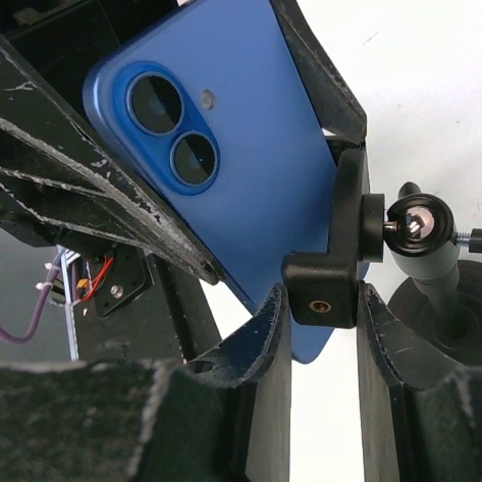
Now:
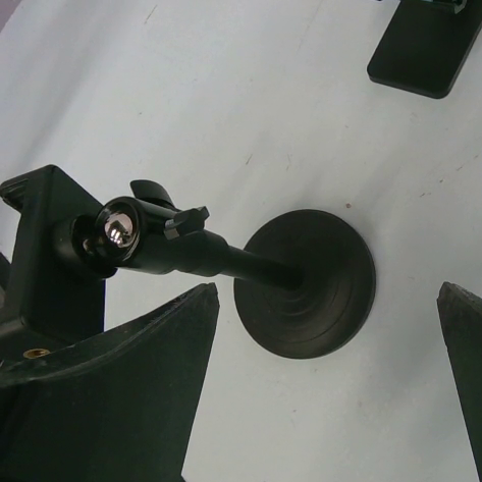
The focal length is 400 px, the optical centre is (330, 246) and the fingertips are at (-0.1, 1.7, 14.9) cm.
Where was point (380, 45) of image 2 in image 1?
out of view
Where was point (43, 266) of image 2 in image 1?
[358, 230]
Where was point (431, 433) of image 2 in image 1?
out of view
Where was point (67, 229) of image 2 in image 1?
[380, 206]
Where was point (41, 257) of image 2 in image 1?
[359, 221]
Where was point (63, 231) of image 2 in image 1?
[375, 206]
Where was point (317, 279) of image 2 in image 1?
out of view
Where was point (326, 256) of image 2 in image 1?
out of view
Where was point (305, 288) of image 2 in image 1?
[467, 341]
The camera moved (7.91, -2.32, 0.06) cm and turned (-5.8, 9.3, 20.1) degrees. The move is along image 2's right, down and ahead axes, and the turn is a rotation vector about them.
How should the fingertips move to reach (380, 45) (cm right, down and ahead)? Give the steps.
Match in image 1: out of view, so can't triangulate
Depth by eye ~ 32.3 cm
Right of the camera ~ 4.1 cm
Down from the camera ~ -16.4 cm
Offset = (right, down, depth) - fingertips = (4.1, -16.4, 32.3) - (-0.1, 1.7, 14.9) = (4.2, -18.1, 17.4) cm
Between the fingers? no
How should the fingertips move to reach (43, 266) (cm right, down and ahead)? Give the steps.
Match in image 1: (358, 230)
Lens distortion: small
Without the rotation = (358, 230) rotated by (5.8, -9.3, -20.1) degrees = (280, 192)
Shift in x = 280 - 43 = 237 px
Pixels from centre = 280 - 330 = -50 px
Depth = (focal length * move right - pixels from centre * move ahead) / shift = (400 * 7.91 - (-50) * 0.06) / 237 = (3164 - (-3)) / 237 = 3167 / 237 = 13.4 cm
Right of the camera ~ -9.8 cm
Down from the camera ~ 0.7 cm
Offset = (right, down, depth) - fingertips = (-9.8, 0.7, 13.4) - (-0.1, 1.7, 14.9) = (-9.7, -1.0, -1.5) cm
Between the fingers? no
